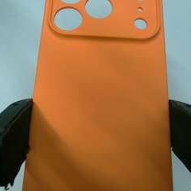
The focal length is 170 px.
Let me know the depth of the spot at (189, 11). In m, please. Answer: 0.224
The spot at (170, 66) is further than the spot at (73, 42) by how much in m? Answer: 0.104
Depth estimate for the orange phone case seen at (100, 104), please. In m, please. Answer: 0.086
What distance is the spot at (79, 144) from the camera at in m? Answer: 0.082
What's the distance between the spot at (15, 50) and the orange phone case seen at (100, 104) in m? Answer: 0.151
